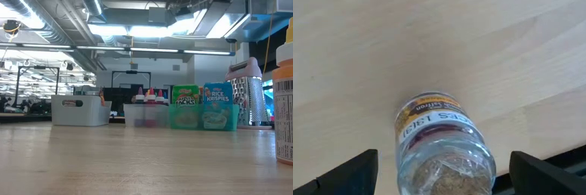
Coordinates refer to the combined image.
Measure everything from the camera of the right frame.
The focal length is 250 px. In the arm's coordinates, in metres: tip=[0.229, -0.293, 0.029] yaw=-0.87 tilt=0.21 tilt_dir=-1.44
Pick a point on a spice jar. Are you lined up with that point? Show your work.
Spice jar: pixel (440, 157)
Spot straight below the gripper: (443, 160)
Error right in the image ≈ -0.006 m
Error up in the image ≈ 0.016 m
Image right, in the arm's axes = (cos(yaw), sin(yaw)) = (cos(-0.87), sin(-0.87)) = (0.645, -0.764)
Image up, in the arm's axes = (-sin(yaw), cos(yaw)) = (0.764, 0.645)
Move = error right × image right + error up × image up = -0.006 × (0.645, -0.764) + 0.016 × (0.764, 0.645) = (0.008, 0.015) m
Goal = tip + move = (0.229, -0.293) + (0.008, 0.015) = (0.237, -0.278) m
Distance to move = √(0.008² + 0.015²) = 0.017 m
Lined up (within 0.02 m)? 0.017 < 0.02, so yes
